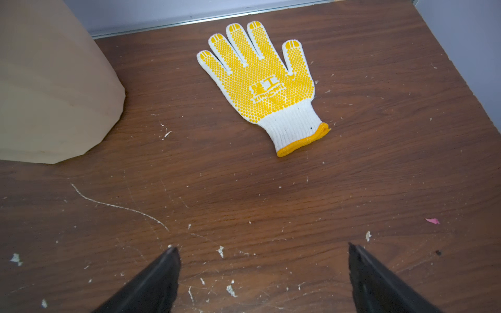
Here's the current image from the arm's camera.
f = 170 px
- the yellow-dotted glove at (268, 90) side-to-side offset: 0.5 in to the right
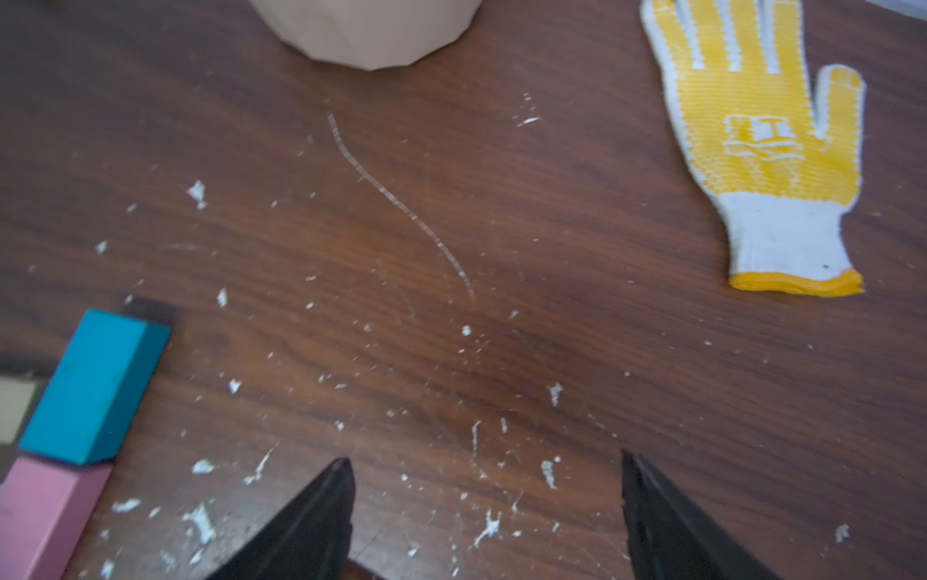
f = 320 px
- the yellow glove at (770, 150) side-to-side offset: 7.2 in to the right
